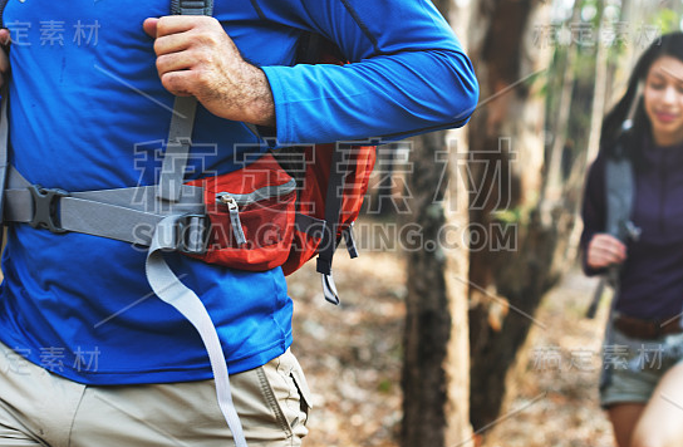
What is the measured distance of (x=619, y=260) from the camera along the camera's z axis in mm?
4163

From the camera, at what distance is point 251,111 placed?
1639 mm

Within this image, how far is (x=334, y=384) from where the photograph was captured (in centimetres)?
712

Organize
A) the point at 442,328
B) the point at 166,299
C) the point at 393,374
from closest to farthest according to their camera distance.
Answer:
the point at 166,299 < the point at 442,328 < the point at 393,374

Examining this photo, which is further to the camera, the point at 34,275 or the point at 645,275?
the point at 645,275

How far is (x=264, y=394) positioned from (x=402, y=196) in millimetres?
2348

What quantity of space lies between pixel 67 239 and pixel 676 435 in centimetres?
283

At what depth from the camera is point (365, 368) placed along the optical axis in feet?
25.6

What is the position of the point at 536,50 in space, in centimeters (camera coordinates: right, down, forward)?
(141, -125, 599)

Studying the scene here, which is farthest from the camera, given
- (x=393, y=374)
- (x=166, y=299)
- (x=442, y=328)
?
(x=393, y=374)

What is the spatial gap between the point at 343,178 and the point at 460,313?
1889mm

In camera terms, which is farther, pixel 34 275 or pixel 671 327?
pixel 671 327

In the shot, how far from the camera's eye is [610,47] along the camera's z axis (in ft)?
23.2

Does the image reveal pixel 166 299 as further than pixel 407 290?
No

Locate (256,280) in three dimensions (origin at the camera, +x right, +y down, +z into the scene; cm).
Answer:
(-18, 12, 178)

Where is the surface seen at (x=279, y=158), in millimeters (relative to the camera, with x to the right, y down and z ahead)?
(-142, -148, 1886)

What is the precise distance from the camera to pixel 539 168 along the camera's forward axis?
6194 mm

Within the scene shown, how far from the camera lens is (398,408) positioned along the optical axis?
6.70 metres

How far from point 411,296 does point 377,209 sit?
153 cm

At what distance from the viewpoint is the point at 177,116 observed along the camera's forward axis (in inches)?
65.6

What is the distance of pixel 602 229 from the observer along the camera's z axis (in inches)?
172

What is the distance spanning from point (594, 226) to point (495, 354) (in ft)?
5.68

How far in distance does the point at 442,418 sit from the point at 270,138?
7.62ft
